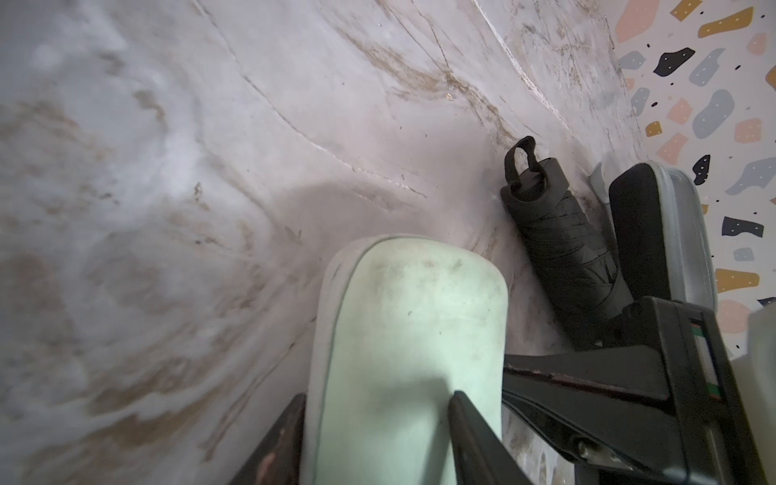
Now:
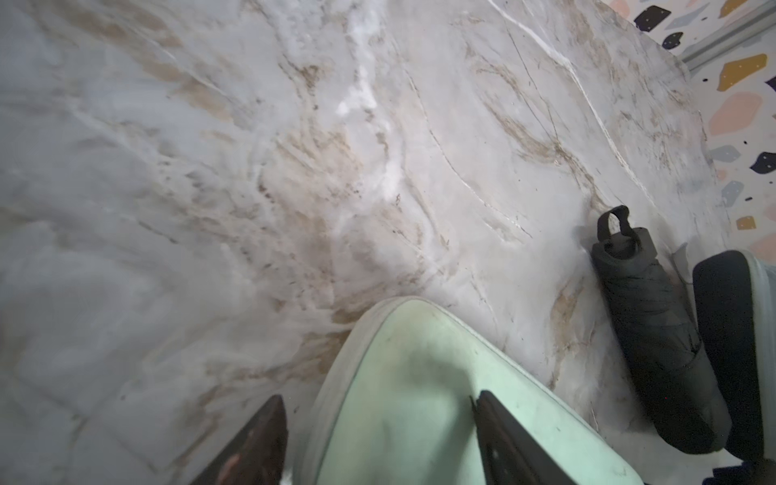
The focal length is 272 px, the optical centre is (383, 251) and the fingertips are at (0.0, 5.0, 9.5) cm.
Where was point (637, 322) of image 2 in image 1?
[555, 265]
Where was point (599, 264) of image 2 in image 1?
[511, 209]
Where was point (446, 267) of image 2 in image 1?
[302, 268]
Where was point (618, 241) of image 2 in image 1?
[527, 179]
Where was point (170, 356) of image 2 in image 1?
out of view
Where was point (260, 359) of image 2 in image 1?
out of view
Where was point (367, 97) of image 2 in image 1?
[102, 33]
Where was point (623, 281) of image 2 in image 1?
[535, 224]
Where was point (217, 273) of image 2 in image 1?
out of view
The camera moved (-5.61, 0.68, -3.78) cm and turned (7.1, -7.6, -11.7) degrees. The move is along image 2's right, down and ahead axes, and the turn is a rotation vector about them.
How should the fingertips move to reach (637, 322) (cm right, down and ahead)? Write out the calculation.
Match in image 1: (555, 265)
Lens distortion: small
Without the rotation = (555, 265) rotated by (-7.1, 7.6, 11.7) degrees = (604, 345)
Parallax in x = 604 - 637 = -33 px
Pixels from centre = 604 - 383 = 221 px
Depth = (focal length * move right - pixels from centre * move ahead) / parallax = (272 * (-5.61) - 221 * (-3.78)) / (-33) = (-1525.92 - (-835.38)) / (-33) = -690.54 / (-33) = 20.9 cm
Right of the camera: about 19.6 cm
Down from the camera: about 5.1 cm
Offset = (right, down, depth) - fingertips = (19.6, 5.1, 20.9) - (0.0, 5.0, 9.5) = (19.6, 0.1, 11.4) cm
Between the fingers? no
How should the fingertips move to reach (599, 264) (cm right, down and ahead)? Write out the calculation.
Match in image 1: (511, 209)
Lens distortion: small
Without the rotation = (511, 209) rotated by (-7.1, 7.6, 11.7) degrees = (560, 273)
Parallax in x = 560 - 599 = -39 px
Pixels from centre = 560 - 383 = 177 px
Depth = (focal length * move right - pixels from centre * move ahead) / parallax = (272 * (-5.61) - 177 * (-3.78)) / (-39) = (-1525.92 - (-669.06)) / (-39) = -856.86 / (-39) = 22.0 cm
Right of the camera: about 17.5 cm
Down from the camera: about 0.9 cm
Offset = (right, down, depth) - fingertips = (17.5, 0.9, 22.0) - (0.0, 5.0, 9.5) = (17.5, -4.1, 12.5) cm
Between the fingers? no
